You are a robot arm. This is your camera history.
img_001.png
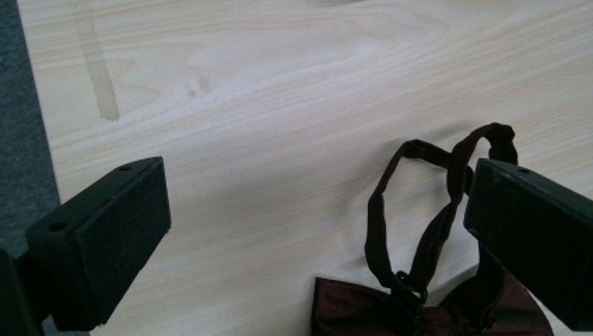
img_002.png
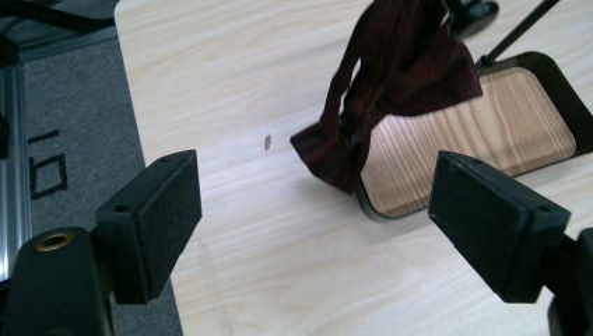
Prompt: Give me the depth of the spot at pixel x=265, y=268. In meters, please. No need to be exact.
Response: 0.25 m.

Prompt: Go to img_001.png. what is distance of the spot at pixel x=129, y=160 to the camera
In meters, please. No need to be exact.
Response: 0.16 m.

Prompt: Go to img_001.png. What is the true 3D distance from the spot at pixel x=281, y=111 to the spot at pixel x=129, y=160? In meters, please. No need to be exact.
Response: 0.08 m.

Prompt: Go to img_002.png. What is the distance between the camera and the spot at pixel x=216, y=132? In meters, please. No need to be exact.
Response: 0.28 m.

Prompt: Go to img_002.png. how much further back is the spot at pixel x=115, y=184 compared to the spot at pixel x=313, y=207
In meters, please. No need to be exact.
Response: 0.65 m.

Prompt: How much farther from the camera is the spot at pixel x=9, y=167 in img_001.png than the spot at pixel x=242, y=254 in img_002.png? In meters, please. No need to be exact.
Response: 0.47 m.

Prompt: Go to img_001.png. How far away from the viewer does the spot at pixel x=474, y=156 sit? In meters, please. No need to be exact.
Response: 0.18 m.

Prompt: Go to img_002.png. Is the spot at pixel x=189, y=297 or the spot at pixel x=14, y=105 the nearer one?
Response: The spot at pixel x=189, y=297.

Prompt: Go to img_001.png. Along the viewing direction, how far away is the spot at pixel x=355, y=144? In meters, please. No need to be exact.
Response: 0.17 m.

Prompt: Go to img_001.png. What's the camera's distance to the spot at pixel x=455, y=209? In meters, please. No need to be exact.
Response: 0.17 m.

